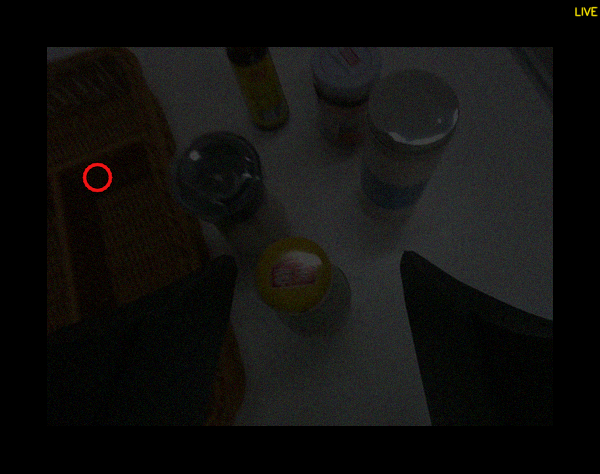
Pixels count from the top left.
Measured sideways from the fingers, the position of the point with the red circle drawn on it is 8.9 inches to the left.
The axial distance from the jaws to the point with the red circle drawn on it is 6.8 inches.
